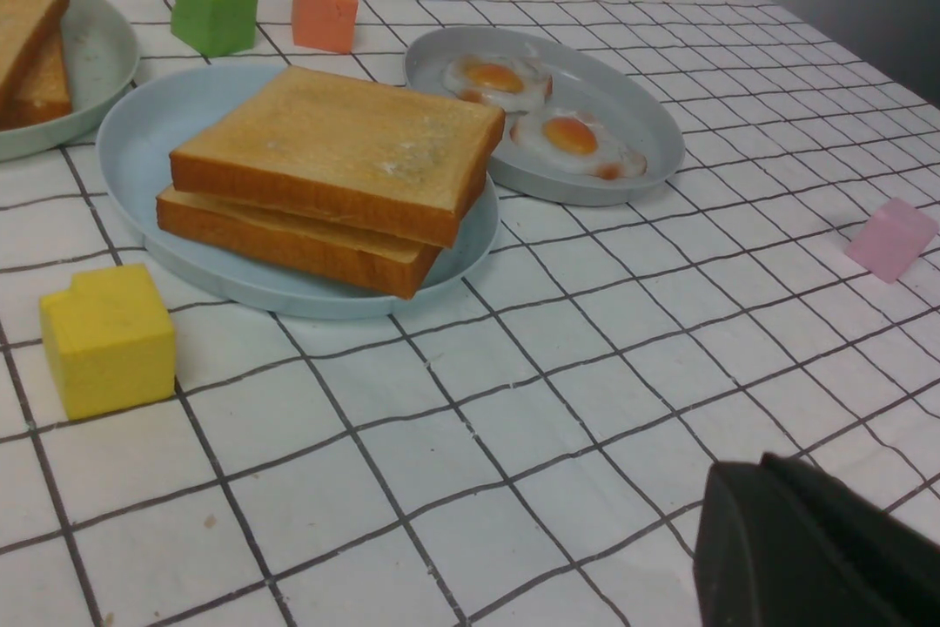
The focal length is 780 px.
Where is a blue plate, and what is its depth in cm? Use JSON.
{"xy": [182, 101], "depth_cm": 40.4}
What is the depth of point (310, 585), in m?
0.25
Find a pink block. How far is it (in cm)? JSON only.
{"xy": [897, 233], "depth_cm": 47.9}
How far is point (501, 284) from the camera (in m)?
0.38
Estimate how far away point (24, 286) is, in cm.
30.3
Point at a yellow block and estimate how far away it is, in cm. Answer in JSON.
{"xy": [109, 336], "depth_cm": 25.3}
